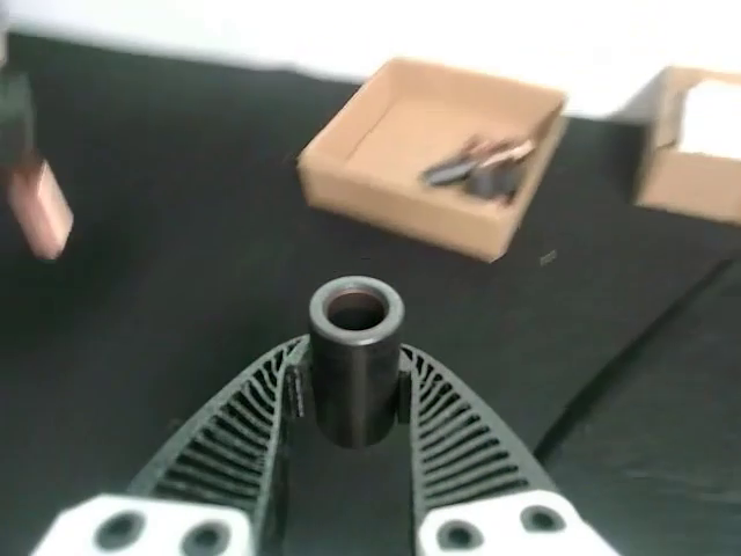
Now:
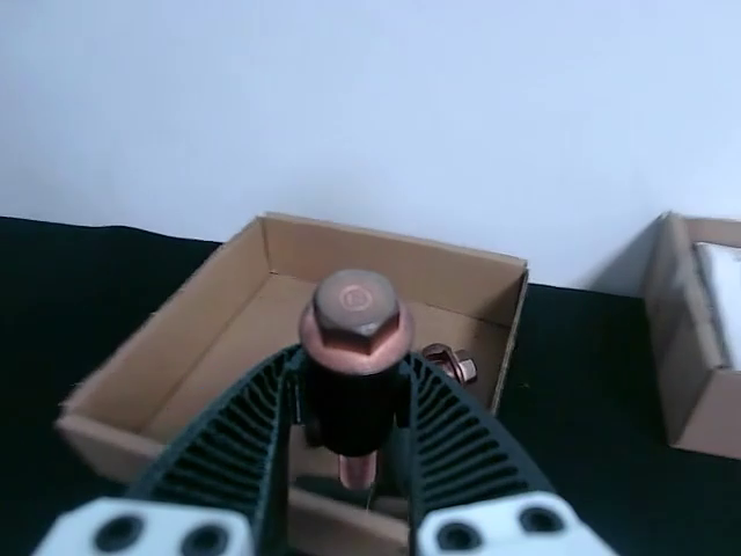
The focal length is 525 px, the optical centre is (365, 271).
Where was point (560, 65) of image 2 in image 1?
out of view
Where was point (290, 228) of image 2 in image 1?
[410, 70]
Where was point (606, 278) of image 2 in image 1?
[626, 111]
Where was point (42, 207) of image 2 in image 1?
[229, 54]
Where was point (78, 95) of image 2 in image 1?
out of view
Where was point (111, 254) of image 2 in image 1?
[280, 89]
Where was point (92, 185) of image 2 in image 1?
[269, 38]
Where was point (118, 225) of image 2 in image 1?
[283, 70]
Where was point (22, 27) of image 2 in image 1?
out of view
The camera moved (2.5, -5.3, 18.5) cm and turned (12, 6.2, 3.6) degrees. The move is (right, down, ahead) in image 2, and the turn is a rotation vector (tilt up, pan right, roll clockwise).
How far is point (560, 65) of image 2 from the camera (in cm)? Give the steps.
Match in image 1: out of view, so can't triangulate
Depth ≈ 25.3 cm
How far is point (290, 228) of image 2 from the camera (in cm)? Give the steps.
Match in image 1: (410, 70)
Lens distortion: small
Corrected for the turn = (410, 70) rotated by (-12, -6.2, -3.6) degrees = (343, 188)
Shift in x = 343 - 290 = 53 px
Pixels from centre = 343 - 365 = -22 px
Depth = (focal length × move right - pixels from centre × move ahead) / shift = (525 × 2.5 - (-22) × 18.5) / 53 = (1312.5 - (-407)) / 53 = 1719.5 / 53 = 32.4 cm
